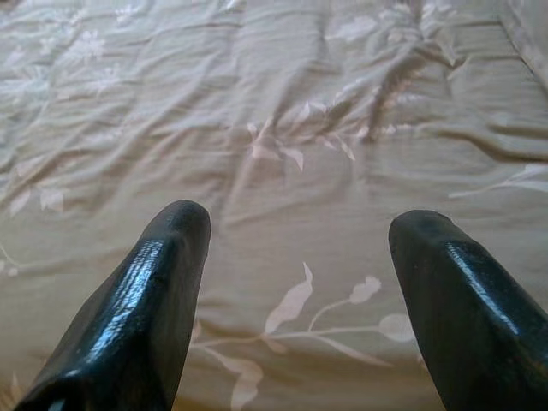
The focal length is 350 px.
Q: Which is nearest the camera out of the surface at x=253, y=17 and the surface at x=459, y=72? Answer in a sentence.
A: The surface at x=459, y=72 sits closer.
Q: Are the camera and the surface at x=479, y=145 separated by more than 33 inches? Return a boolean.
A: false
Q: What's the camera's distance to the surface at x=539, y=179? Round it. Tell me briefly.
A: 13 inches or so.
Q: Report the point-to-point distance between the surface at x=459, y=72 and the surface at x=253, y=17. Round it. Tell me briefly.
A: approx 13 inches
Q: Depth reading at the surface at x=74, y=162? Round it. Answer in a sentence.
A: Its depth is about 16 inches.
Q: From the camera, how far is the surface at x=478, y=154? Round it. Tell me briefly.
A: Estimated at 14 inches.
Q: Does the gap between the lens and the surface at x=169, y=170 exceed 25 inches? Return a boolean.
A: false
